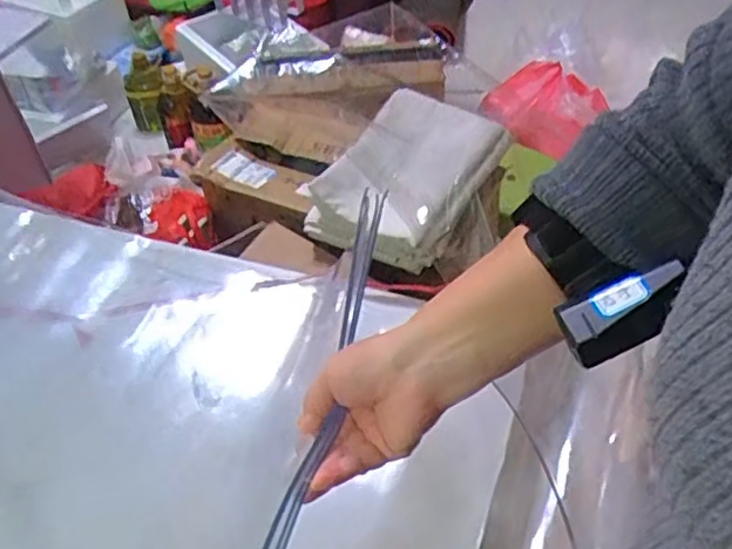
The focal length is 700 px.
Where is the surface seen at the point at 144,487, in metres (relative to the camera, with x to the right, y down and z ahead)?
(-0.202, 0.194, 0.638)

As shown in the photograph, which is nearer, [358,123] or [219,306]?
[219,306]

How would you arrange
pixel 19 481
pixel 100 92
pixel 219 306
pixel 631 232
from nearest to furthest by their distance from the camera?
pixel 631 232, pixel 19 481, pixel 219 306, pixel 100 92

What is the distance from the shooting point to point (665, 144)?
1.163 ft

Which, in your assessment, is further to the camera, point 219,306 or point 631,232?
point 219,306

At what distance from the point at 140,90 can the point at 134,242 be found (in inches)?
73.66

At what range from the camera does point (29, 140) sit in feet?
6.92

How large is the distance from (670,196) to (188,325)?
0.54 m

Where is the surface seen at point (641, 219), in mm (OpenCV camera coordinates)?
(143, -28, 362)

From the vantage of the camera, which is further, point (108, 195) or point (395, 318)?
point (108, 195)

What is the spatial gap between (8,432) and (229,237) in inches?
32.81

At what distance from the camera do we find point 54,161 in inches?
94.69

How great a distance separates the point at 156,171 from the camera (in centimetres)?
215.4

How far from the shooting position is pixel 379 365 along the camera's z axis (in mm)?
422

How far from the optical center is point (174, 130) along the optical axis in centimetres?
230.1

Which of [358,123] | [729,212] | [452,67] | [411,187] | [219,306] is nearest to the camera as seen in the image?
[729,212]

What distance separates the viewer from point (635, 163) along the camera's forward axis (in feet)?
1.19

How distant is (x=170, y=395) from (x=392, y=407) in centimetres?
33.4

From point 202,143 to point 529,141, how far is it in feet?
3.42

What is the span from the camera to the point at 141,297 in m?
0.79

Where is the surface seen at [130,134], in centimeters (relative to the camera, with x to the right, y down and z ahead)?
(-90.9, -54.2, 270.3)

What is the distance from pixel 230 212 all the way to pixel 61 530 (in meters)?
0.89

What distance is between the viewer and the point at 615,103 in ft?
7.57
